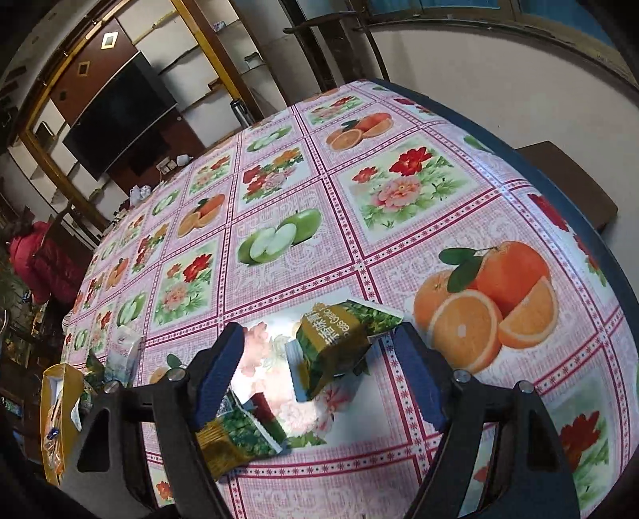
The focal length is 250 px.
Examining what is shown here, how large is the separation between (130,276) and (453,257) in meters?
0.432

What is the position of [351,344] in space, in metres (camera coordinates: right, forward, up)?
(0.016, 0.114, -0.039)

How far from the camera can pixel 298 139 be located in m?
0.327

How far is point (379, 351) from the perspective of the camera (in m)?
0.131

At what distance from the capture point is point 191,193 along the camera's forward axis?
0.379m

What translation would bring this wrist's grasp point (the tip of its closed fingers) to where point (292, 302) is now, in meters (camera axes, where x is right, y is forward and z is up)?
(-0.019, 0.046, 0.009)

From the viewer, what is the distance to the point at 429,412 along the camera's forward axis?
0.067 meters

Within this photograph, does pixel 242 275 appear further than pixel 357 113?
No

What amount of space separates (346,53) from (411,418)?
1.445 m

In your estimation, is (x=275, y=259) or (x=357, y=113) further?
(x=357, y=113)

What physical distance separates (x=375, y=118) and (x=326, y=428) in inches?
12.82

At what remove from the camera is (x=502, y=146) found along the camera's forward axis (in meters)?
0.175

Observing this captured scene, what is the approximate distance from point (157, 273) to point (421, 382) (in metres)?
0.323

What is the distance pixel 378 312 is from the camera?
4.73 inches

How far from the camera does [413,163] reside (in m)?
0.195

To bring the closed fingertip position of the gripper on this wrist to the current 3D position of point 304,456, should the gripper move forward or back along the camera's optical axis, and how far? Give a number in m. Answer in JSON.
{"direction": "back", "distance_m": 0.019}

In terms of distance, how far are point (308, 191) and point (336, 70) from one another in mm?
1276

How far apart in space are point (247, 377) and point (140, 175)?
8.917 ft

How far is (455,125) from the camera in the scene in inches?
8.08

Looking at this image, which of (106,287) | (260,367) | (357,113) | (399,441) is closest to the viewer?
(399,441)

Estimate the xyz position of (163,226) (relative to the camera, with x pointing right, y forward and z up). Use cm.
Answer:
(-26.5, 36.1, 6.5)

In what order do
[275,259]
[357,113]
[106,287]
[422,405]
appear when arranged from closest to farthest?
[422,405]
[275,259]
[357,113]
[106,287]

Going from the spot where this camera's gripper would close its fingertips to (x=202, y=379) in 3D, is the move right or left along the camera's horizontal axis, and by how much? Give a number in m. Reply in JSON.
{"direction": "left", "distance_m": 0.040}

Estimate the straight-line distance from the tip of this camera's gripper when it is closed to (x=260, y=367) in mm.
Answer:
59

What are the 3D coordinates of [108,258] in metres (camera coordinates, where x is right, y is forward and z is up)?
(-0.491, 0.425, 0.012)

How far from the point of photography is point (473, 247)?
0.133 metres

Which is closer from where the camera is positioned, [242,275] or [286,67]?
[242,275]
